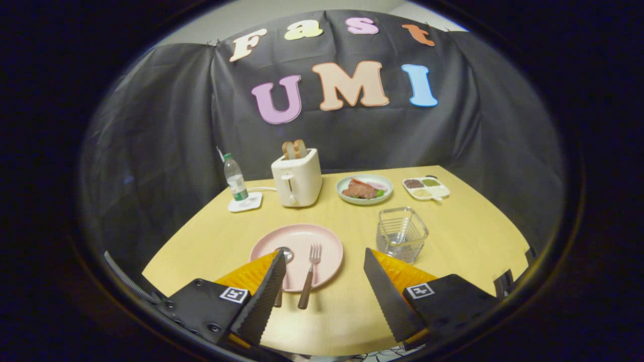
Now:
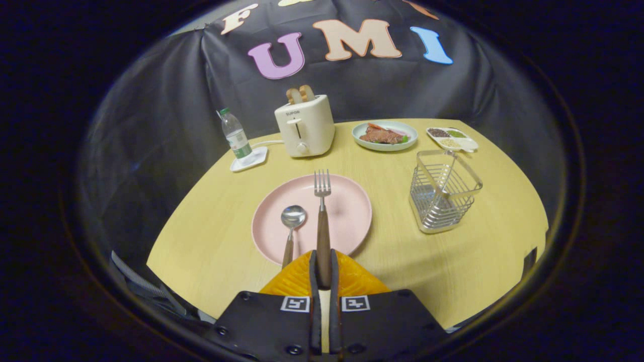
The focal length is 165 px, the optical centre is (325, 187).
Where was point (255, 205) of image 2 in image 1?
[250, 244]
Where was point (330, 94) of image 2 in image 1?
[321, 145]
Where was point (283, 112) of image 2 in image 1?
[278, 167]
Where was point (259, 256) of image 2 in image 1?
hidden
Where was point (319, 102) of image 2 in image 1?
[310, 159]
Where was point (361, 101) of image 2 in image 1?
[348, 153]
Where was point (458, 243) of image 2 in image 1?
hidden
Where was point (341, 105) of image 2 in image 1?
[331, 153]
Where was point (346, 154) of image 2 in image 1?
[329, 206]
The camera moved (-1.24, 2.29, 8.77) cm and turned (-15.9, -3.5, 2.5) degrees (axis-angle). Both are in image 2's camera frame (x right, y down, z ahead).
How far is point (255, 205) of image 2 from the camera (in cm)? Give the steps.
Match in image 1: (250, 244)
Lens distortion: too large to triangulate
Depth: about 35.5 cm
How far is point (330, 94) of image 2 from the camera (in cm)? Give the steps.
Match in image 1: (321, 145)
Lens distortion: too large to triangulate
Depth: about 66.1 cm
